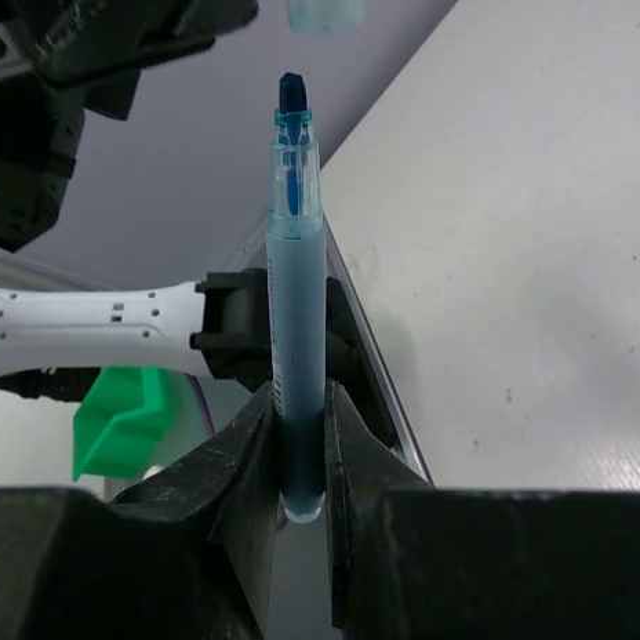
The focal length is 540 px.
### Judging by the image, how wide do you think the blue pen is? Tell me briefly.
Looks like 11 mm.

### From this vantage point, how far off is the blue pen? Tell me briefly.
94 mm, roughly.

